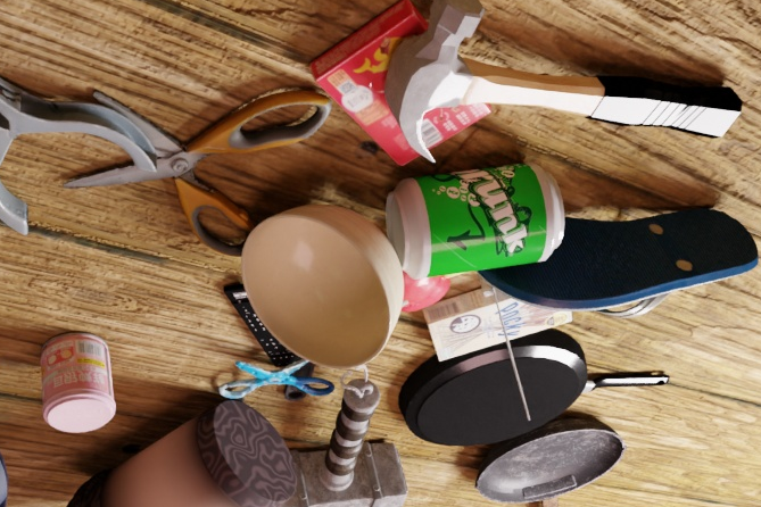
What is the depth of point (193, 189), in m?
0.831
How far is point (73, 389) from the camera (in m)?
0.971
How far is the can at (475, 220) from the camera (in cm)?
90.8
